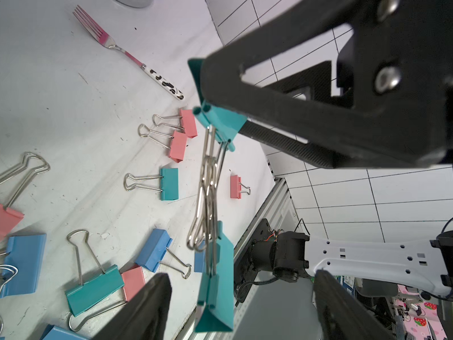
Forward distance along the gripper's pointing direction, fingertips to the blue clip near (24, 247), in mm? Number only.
69

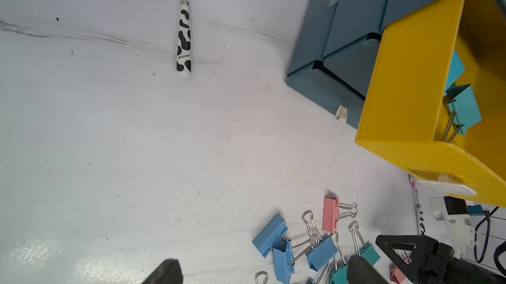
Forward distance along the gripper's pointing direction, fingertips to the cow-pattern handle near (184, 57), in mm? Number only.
203

